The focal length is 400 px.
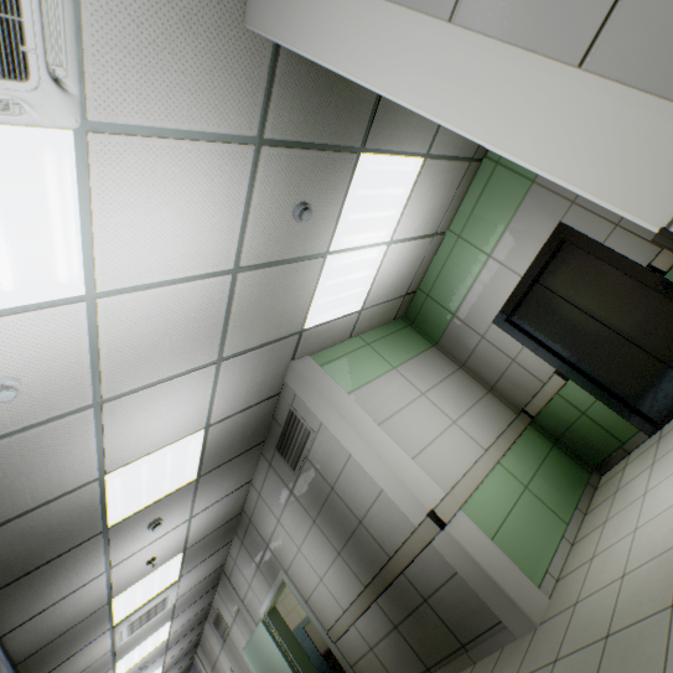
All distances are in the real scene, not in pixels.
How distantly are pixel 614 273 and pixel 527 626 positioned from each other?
3.51m

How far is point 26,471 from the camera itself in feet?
9.99

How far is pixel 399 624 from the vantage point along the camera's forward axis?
460cm

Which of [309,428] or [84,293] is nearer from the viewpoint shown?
[84,293]

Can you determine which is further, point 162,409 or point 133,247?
point 162,409

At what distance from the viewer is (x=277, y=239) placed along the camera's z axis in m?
3.20

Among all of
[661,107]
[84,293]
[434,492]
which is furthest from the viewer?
[434,492]

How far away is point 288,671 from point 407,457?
213 inches

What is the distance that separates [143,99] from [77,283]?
109cm

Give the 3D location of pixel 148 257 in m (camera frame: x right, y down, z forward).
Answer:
(-1.18, -0.51, 2.54)

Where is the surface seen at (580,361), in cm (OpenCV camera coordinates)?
(296, 29, 468)

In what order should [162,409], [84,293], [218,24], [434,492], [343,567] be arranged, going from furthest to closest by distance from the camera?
[343,567] → [434,492] → [162,409] → [84,293] → [218,24]

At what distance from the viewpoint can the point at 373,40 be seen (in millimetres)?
1525

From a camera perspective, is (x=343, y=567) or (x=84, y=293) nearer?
(x=84, y=293)

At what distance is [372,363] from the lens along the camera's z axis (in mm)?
5134

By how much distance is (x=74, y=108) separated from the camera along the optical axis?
5.78 ft

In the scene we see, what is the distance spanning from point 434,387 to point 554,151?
4.18 meters

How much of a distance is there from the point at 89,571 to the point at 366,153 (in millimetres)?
5254

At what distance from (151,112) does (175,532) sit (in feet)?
17.3

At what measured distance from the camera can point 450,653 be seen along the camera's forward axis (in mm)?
4127

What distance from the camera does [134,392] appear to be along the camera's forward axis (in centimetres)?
327

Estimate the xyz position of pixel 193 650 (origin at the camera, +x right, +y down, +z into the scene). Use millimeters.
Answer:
(-3761, 8326, 11244)

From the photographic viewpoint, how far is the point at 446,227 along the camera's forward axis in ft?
17.1
